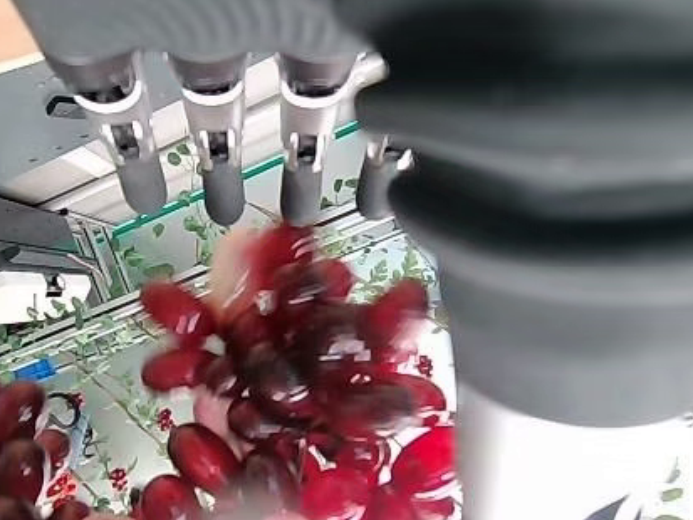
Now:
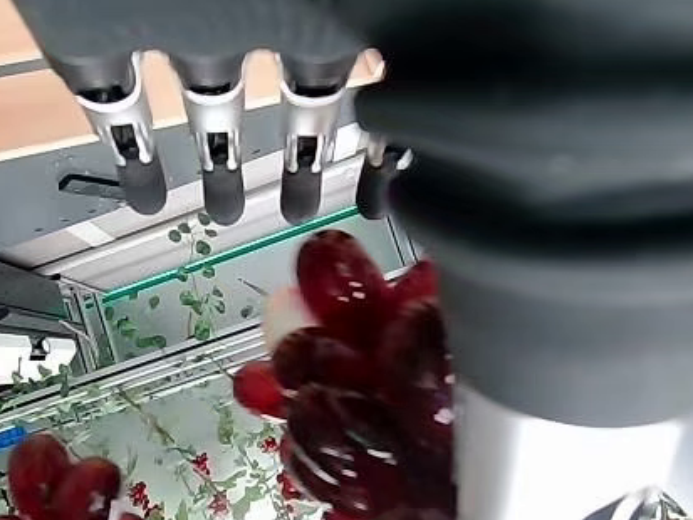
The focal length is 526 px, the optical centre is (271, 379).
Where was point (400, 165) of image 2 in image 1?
on the gripper
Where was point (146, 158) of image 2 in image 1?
on the gripper
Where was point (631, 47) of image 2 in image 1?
on the gripper
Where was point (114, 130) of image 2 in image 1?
on the gripper
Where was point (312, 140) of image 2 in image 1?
on the gripper
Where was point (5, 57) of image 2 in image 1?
out of view
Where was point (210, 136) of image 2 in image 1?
on the gripper
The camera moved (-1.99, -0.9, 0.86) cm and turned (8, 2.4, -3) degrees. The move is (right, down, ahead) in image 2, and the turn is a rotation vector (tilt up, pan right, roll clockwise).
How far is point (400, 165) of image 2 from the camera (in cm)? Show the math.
Same point in image 1: it moves with the camera, so can't triangulate
Depth by eye ≈ 11.6 cm
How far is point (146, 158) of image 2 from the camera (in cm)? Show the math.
Same point in image 1: it moves with the camera, so can't triangulate
Depth by eye ≈ 14.5 cm
